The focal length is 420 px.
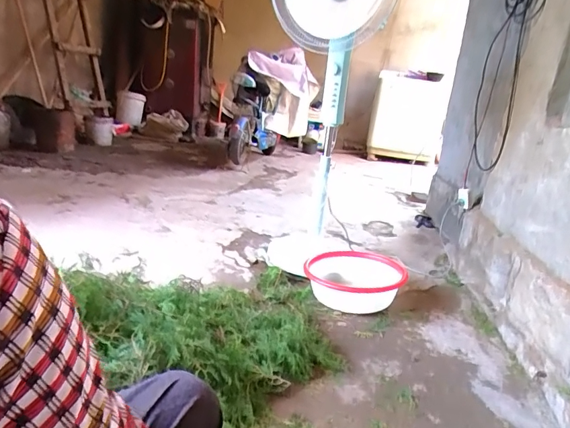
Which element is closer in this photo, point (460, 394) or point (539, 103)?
point (460, 394)

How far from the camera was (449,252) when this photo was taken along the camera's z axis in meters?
2.033

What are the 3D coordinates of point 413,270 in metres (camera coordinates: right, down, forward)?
(0.546, 0.238, 1.787)

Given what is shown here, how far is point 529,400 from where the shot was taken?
1079 millimetres

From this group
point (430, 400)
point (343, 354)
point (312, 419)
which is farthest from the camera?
point (343, 354)

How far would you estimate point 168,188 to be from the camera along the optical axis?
2720mm

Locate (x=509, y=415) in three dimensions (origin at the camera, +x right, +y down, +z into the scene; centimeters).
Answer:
(54.5, 48.9, 102.4)

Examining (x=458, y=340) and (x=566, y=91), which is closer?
(x=458, y=340)

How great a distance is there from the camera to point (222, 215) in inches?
85.01

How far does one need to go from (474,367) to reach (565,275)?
37.1cm

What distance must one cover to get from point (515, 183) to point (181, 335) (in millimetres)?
1408

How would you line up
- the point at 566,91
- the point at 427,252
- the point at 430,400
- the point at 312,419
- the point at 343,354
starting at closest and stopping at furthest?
the point at 312,419 → the point at 430,400 → the point at 343,354 → the point at 566,91 → the point at 427,252

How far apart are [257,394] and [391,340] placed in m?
0.499

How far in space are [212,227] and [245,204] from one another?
430 mm

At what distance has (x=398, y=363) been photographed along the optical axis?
3.886 ft

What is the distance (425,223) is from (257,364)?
1685 mm

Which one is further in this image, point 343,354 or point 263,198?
point 263,198

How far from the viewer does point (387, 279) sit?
1.504 m

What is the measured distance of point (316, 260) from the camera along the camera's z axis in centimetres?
162.2

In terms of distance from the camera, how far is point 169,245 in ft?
5.810

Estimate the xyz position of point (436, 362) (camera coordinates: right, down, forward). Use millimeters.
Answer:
(432, 422, 1200)

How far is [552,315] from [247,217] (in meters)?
1.417

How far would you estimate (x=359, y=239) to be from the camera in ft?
6.887
